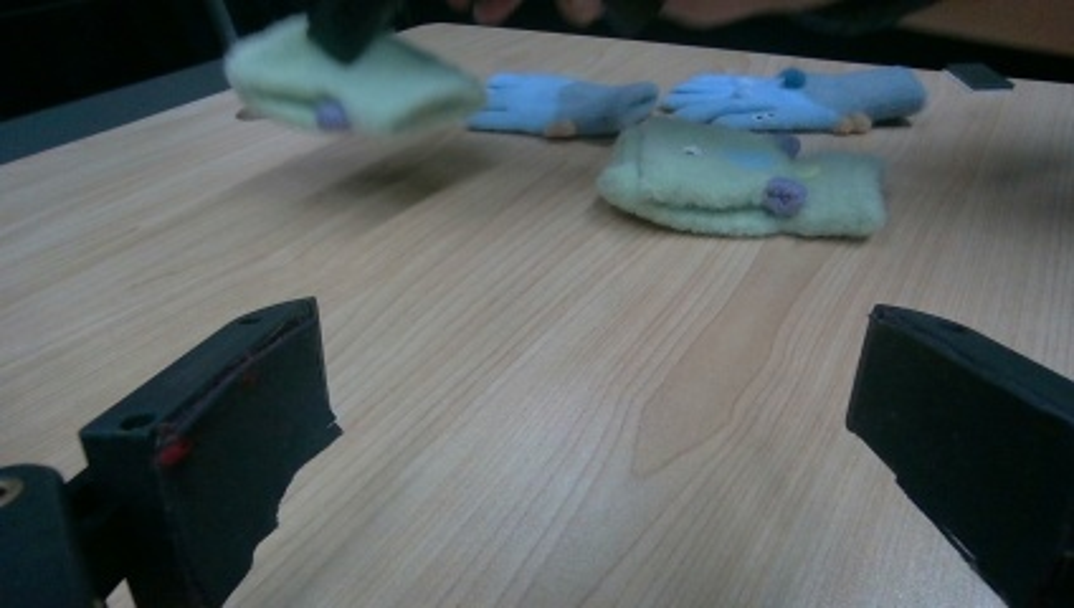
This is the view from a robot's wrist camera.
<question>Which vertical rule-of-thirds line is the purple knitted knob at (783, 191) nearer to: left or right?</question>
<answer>right</answer>
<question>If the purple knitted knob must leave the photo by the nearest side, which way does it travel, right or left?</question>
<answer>right</answer>
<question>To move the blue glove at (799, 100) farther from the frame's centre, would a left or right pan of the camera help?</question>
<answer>left</answer>
